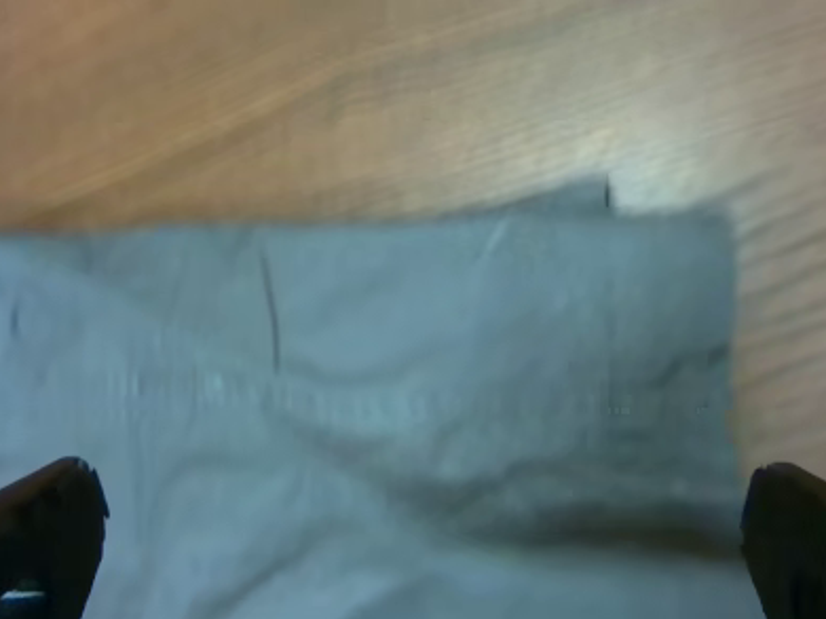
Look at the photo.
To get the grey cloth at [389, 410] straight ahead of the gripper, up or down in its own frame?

down

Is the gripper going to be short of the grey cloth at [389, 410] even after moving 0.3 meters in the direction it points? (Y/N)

N

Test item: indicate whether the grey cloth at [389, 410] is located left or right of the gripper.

left

